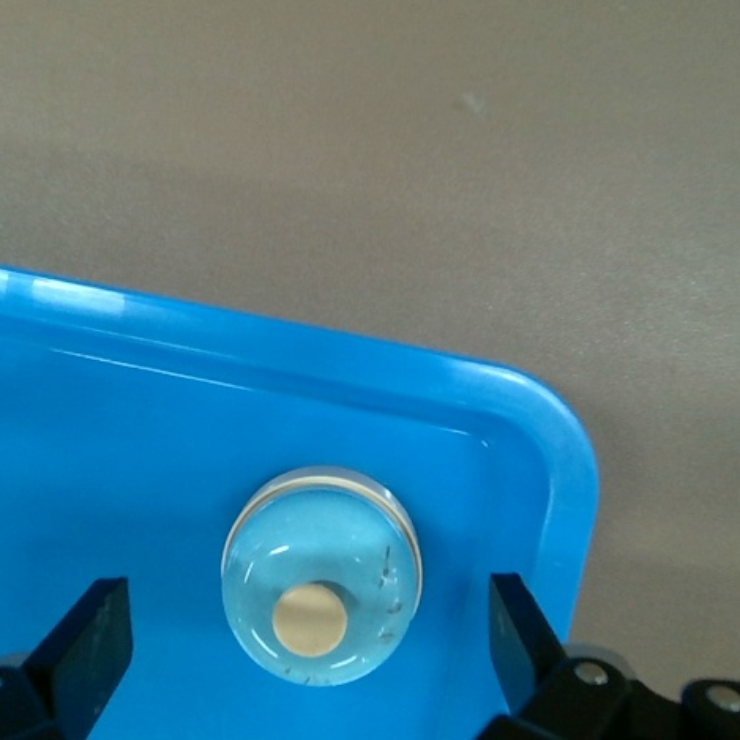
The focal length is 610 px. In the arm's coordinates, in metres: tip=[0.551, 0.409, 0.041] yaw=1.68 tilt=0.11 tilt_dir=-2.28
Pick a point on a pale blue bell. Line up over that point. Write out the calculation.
Pale blue bell: pixel (322, 573)
Spot straight below the gripper: (309, 586)
Offset right in the picture ~ 0.003 m
Offset up in the picture ~ 0.002 m
Picture right, in the arm's axes = (cos(yaw), sin(yaw)) = (cos(1.68), sin(1.68)) = (-0.109, 0.994)
Picture up, in the arm's axes = (-sin(yaw), cos(yaw)) = (-0.994, -0.109)
Move = offset right * picture right + offset up * picture up = 0.003 * (-0.109, 0.994) + 0.002 * (-0.994, -0.109) = (-0.002, 0.003) m
Goal = tip + move = (0.551, 0.409) + (-0.002, 0.003) = (0.549, 0.412) m
Length of the move = sqrt((-0.002)**2 + 0.003**2) = 0.004 m
Lined up already (within 0.02 m)? 0.004 < 0.02, so yes
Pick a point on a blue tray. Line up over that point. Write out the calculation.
Blue tray: pixel (30, 456)
Spot straight below the gripper: (309, 586)
Offset right in the picture ~ -0.101 m
Offset up in the picture ~ 0.027 m
Picture right, in the arm's axes = (cos(yaw), sin(yaw)) = (cos(1.68), sin(1.68)) = (-0.109, 0.994)
Picture up, in the arm's axes = (-sin(yaw), cos(yaw)) = (-0.994, -0.109)
Move = offset right * picture right + offset up * picture up = -0.101 * (-0.109, 0.994) + 0.027 * (-0.994, -0.109) = (-0.016, -0.103) m
Goal = tip + move = (0.551, 0.409) + (-0.016, -0.103) = (0.535, 0.306) m
Length of the move = sqrt((-0.016)**2 + (-0.103)**2) = 0.104 m
Lined up already (within 0.02 m)? 0.104 >= 0.02, so no
